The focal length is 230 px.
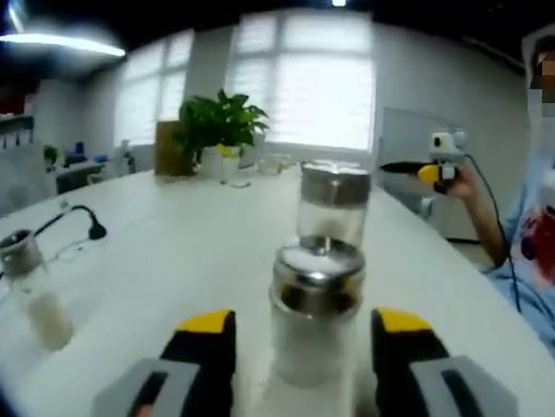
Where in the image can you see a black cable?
[98,231]

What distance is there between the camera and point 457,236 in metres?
2.091

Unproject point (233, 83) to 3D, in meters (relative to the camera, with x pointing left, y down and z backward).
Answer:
(0.577, -1.522, -2.411)

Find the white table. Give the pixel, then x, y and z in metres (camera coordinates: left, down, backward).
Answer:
[170,259], at (0.138, 0.063, -0.256)

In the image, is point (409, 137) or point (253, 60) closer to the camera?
point (409, 137)

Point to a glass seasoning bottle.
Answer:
(316, 318)

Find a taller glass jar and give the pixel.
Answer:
[333, 203]

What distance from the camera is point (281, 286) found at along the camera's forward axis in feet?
0.302

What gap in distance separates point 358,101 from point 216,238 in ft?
7.727

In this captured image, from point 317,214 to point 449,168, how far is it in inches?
15.34

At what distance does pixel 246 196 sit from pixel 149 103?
3312mm

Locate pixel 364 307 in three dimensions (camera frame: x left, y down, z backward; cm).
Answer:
(-8.0, 9.4, -18.4)

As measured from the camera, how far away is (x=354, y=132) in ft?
7.260

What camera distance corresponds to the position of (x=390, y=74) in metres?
1.933

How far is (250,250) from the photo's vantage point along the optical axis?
297 mm

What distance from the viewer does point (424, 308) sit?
0.560ft

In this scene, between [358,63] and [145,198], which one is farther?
[358,63]

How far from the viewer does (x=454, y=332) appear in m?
0.130

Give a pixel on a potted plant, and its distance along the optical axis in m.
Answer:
(218, 124), 0.807 m

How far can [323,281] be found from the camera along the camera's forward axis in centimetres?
8.5

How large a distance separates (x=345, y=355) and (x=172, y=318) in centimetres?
14.3

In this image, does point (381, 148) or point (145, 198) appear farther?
point (381, 148)
